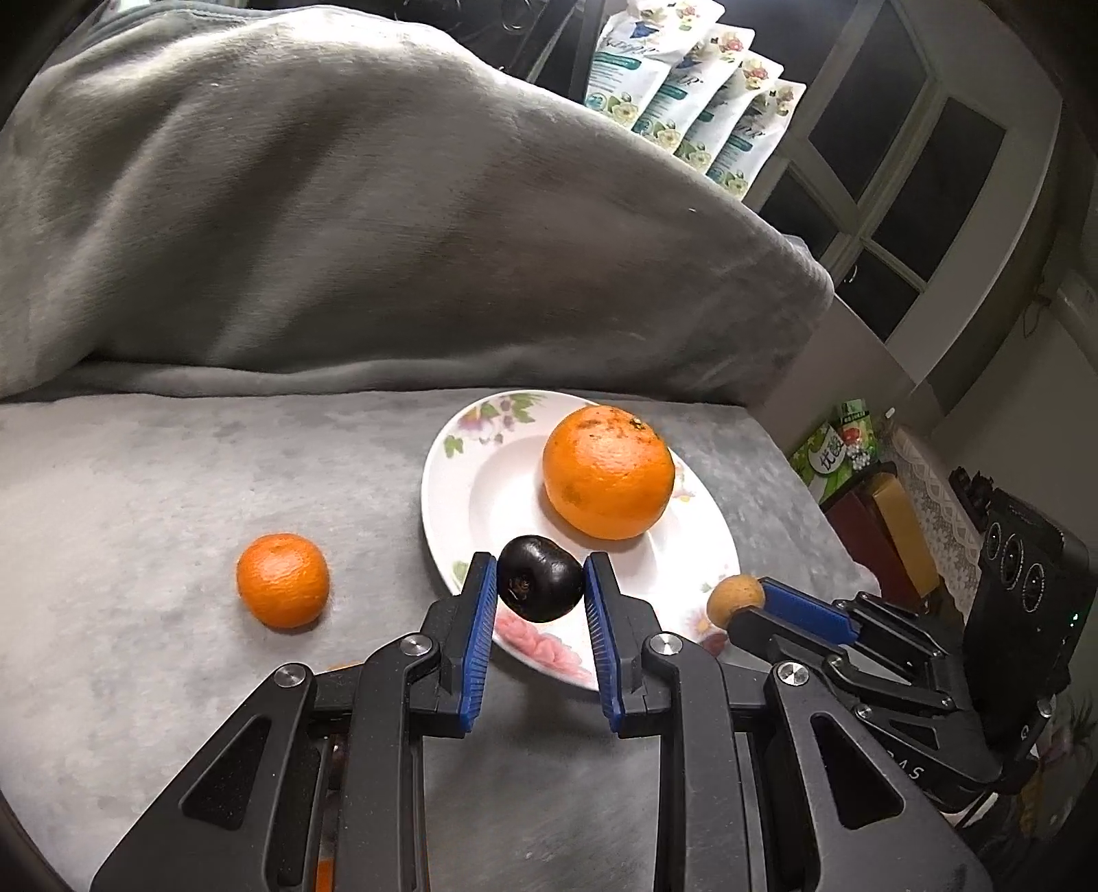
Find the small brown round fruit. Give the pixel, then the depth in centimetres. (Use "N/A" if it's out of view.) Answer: (735,597), 15.8 cm
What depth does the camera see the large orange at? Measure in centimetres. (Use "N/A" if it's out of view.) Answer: approximately 19.6 cm
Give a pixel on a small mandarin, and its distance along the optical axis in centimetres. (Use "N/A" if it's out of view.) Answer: (283,580), 12.2 cm
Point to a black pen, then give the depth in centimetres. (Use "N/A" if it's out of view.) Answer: N/A
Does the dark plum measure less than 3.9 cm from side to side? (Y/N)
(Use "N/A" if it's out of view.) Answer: Y
